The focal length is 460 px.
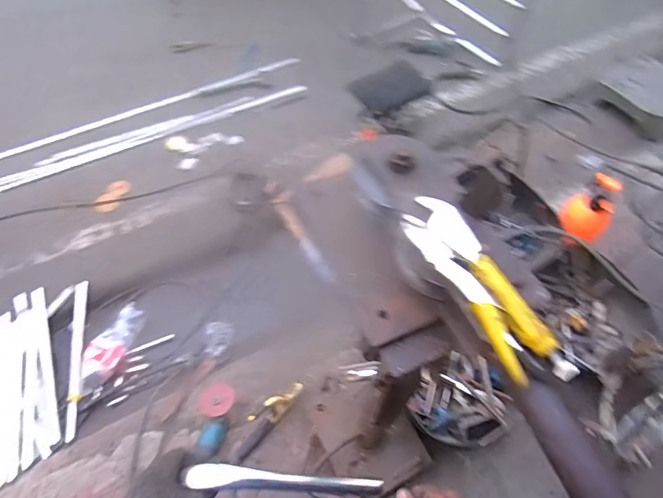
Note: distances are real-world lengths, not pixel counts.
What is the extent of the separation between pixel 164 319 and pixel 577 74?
7.072 ft

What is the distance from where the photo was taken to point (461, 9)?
229.7 centimetres

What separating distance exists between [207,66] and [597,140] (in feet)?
6.995

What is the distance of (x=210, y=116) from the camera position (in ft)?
6.755

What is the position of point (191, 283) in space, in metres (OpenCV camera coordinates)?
(-0.512, 0.125, 1.725)

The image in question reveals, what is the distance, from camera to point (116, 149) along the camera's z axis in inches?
76.59

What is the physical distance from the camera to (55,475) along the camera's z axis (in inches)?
51.18

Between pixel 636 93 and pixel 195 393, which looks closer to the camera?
pixel 195 393

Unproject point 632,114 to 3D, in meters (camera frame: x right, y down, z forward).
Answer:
(1.431, -0.637, 2.144)

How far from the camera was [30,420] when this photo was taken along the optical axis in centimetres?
139.0

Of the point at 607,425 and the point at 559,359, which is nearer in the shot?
the point at 559,359

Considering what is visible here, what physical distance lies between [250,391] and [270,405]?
100 millimetres

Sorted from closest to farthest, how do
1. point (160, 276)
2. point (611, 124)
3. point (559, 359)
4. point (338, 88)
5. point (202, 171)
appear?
point (559, 359) < point (160, 276) < point (202, 171) < point (611, 124) < point (338, 88)

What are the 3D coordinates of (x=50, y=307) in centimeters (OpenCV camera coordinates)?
(-94.7, 19.6, 160.2)

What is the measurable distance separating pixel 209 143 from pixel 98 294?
74.6 centimetres

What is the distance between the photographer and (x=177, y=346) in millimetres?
1633

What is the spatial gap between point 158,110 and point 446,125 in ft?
4.539

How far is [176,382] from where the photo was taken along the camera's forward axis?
1.463 metres

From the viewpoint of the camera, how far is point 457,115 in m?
2.332

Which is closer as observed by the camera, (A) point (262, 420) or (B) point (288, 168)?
(A) point (262, 420)

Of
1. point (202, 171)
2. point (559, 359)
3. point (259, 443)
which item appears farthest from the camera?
point (202, 171)

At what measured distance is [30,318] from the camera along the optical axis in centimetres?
156.8

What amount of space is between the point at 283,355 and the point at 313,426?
10.44 inches
